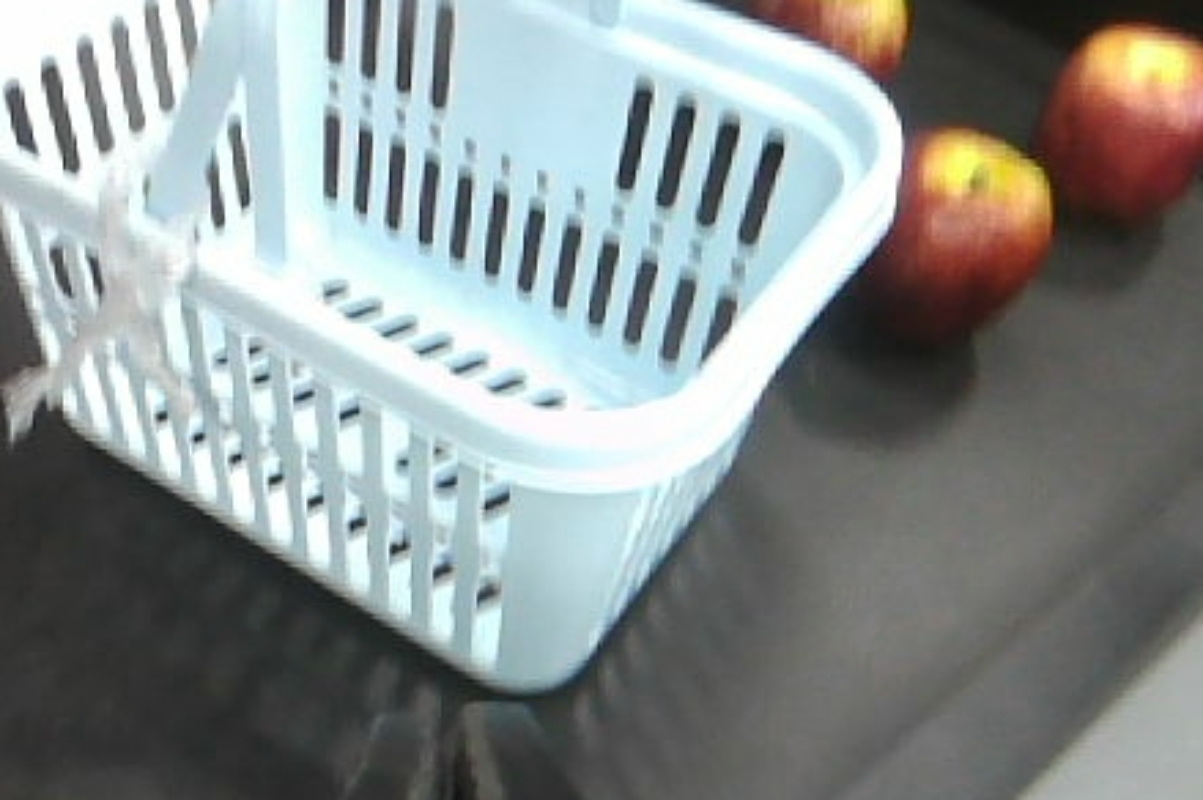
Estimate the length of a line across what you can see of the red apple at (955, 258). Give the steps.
Real size ≈ 8.1 cm
Opposite edges: (926, 343), (997, 142)
Size in pixels = √((997 − 926)² + (343 − 142)²) = 213 px
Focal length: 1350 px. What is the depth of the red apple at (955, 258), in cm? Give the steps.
Distance = focal length × real size / size in pixels = 1350 × 8.1 / 213 = 51.3 cm
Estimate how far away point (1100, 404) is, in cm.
54.6
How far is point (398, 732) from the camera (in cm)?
11.6
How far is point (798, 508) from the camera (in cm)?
50.1
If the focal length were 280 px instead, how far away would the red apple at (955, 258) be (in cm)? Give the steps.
Distance = focal length × real size / size in pixels = 280 × 8.1 / 213 = 10.6 cm
